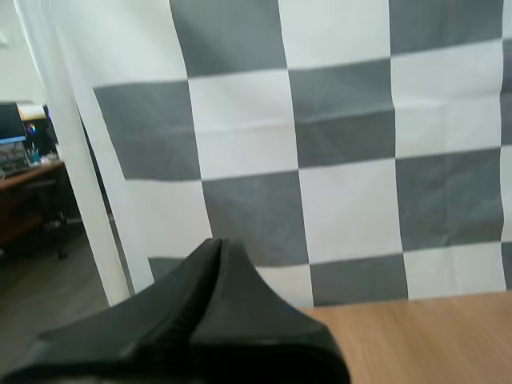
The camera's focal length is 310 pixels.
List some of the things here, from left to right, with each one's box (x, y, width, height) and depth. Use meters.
computer monitor: [0, 102, 26, 42]; 3.328 m
brown wooden desk: [0, 161, 64, 29]; 2.812 m
white pole: [15, 0, 115, 306]; 0.434 m
checkered cloth: [55, 0, 457, 306]; 0.486 m
brown wooden desk: [304, 293, 208, 91]; 0.414 m

